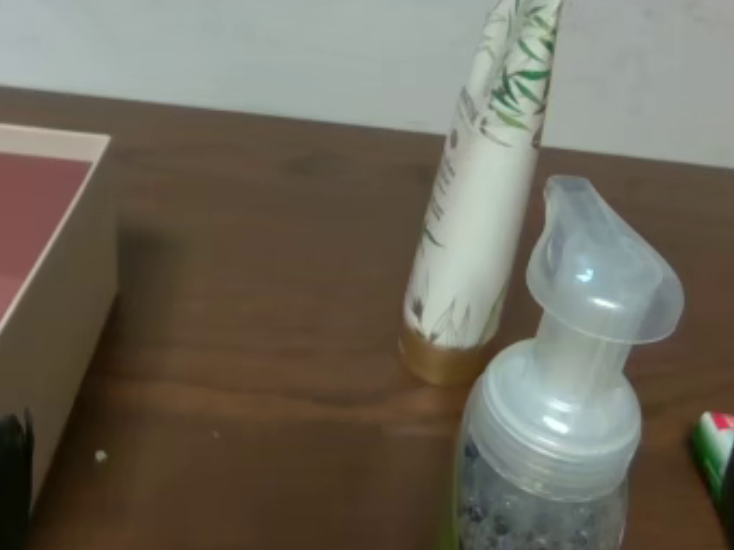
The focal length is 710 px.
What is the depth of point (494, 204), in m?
0.298
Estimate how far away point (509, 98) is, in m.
0.274
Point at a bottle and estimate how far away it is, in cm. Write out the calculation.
Location: (551, 416)
Edge pixels: (475, 388), (639, 430)
Span in the image = sqrt((639 - 475)**2 + (430 - 388)**2) = 169 px
True span ~ 4.1 cm
Depth = focal length * true span / span in the image = 710 * 4.1 / 169 = 17.2 cm
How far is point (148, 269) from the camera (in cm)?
40.2
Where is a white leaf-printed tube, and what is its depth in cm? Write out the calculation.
Location: (475, 215)
Edge pixels: (445, 149), (532, 170)
Span in the image = sqrt((532 - 445)**2 + (170 - 149)**2) = 89 px
True span ~ 3.8 cm
Depth = focal length * true span / span in the image = 710 * 3.8 / 89 = 30.3 cm
